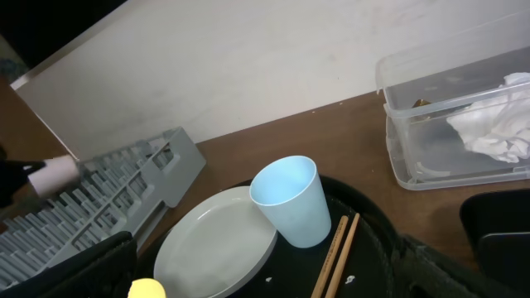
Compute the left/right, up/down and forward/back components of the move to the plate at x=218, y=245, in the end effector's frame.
The gripper should go 6.3 cm left, 20.7 cm down and 21.1 cm forward.
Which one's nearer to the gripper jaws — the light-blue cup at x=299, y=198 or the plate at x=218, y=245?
Looks like the light-blue cup.
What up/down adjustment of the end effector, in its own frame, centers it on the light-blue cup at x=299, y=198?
Go 7.8 cm down.
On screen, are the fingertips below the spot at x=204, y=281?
No.
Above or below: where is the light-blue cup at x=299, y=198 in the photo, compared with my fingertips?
The light-blue cup at x=299, y=198 appears above the fingertips in the photo.
